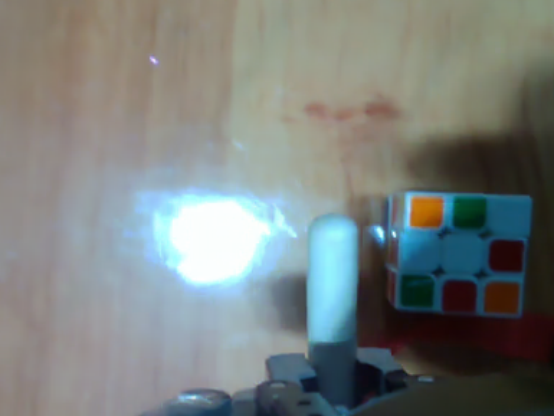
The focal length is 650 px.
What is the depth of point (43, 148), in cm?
37.9
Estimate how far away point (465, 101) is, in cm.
34.8
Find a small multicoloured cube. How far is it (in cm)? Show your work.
Position in the image: (458, 233)
Edges: (455, 313), (460, 195)
Size in the image = sqrt((460 - 455)^2 + (313 - 195)^2) = 118 px
Real size ≈ 5.3 cm
Depth = focal length * real size / size in the image = 650 * 5.3 / 118 = 29.2 cm
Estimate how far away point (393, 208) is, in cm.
32.3
